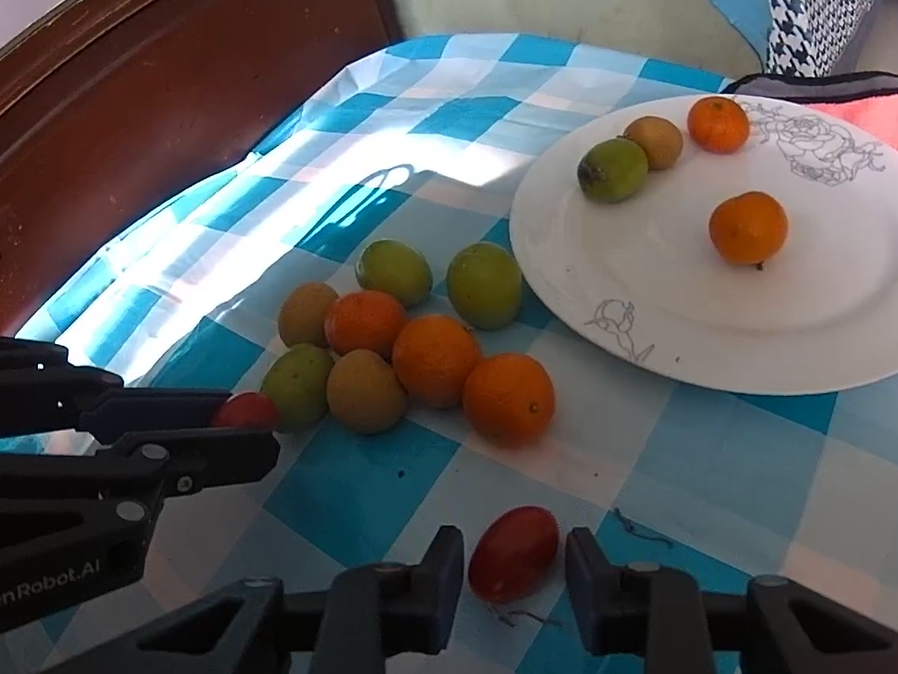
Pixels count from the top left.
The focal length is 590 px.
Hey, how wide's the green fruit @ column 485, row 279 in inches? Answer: Approx. 1.1 in
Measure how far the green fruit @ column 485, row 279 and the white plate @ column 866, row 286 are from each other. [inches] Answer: Approx. 5.9 in
